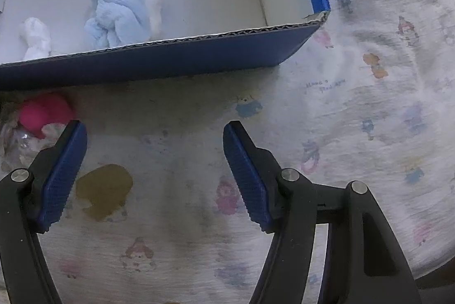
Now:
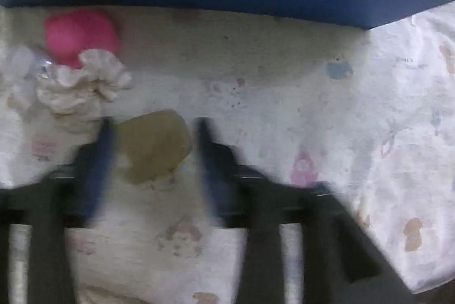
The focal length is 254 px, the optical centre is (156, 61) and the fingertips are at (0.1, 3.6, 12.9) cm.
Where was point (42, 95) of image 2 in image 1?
[24, 160]
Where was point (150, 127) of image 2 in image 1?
[102, 176]
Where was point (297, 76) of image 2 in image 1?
[211, 121]
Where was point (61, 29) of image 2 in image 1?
[30, 111]
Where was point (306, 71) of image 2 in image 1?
[218, 116]
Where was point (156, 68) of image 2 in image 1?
[102, 131]
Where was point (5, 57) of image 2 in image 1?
out of view
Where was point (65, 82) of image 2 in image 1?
[35, 149]
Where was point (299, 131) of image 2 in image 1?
[218, 165]
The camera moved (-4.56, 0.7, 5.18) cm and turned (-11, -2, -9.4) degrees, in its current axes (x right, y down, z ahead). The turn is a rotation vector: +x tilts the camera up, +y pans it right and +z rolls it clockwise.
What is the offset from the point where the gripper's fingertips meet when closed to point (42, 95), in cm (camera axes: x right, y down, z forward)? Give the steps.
Same point in image 1: (24, 160)
Lens distortion: too large to triangulate
Depth by eye ≈ 16.1 cm
Right of the camera ≈ -7.9 cm
Down from the camera ≈ 2.4 cm
Offset = (right, down, depth) - fingertips = (-7.9, 2.4, 16.1) - (0.1, 3.6, 12.9) = (-8.0, -1.2, 3.2) cm
Between the fingers? no
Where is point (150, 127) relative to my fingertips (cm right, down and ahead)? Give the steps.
Same point in image 1: (102, 176)
Lens distortion: too large to triangulate
Depth by eye ≈ 15.8 cm
Right of the camera = (x - centre x) · depth / focal length = (150 - 156) · 15.8 / 254 = -0.4 cm
Down from the camera = (y - centre y) · depth / focal length = (127 - 61) · 15.8 / 254 = 4.1 cm
Offset = (right, down, depth) - fingertips = (-0.4, 4.1, 15.8) - (0.1, 3.6, 12.9) = (-0.5, 0.5, 2.9) cm
Between the fingers? no
